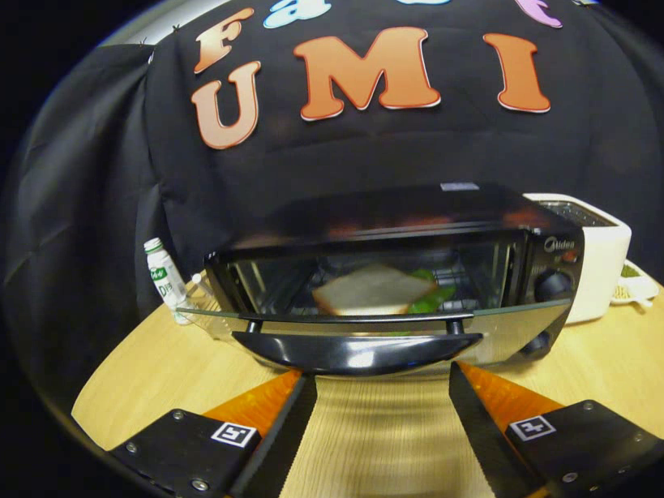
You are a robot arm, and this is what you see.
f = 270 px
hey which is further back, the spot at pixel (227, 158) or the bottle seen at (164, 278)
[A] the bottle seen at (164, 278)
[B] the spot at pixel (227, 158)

B

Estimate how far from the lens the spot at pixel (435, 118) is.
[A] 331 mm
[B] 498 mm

B

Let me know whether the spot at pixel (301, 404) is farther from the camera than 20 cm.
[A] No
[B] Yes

A

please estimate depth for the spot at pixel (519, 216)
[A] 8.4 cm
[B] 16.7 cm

B

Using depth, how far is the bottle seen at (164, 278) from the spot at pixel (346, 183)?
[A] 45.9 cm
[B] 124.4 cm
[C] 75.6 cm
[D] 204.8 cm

A

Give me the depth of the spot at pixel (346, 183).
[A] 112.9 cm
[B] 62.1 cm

B

